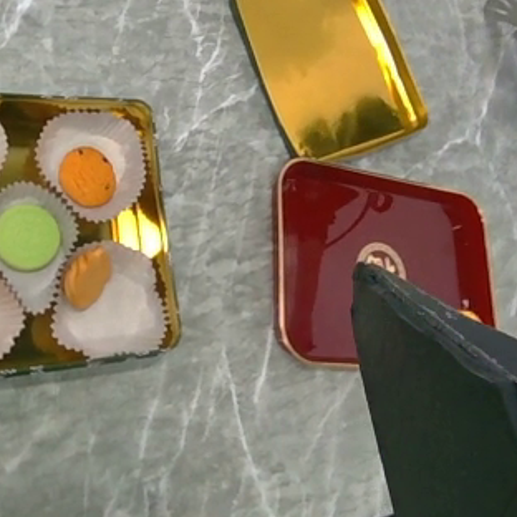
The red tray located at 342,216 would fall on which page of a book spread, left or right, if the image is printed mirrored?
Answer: left
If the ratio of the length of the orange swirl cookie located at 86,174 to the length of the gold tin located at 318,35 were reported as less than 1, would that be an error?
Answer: no
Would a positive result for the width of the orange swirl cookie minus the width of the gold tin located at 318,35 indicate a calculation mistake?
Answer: yes
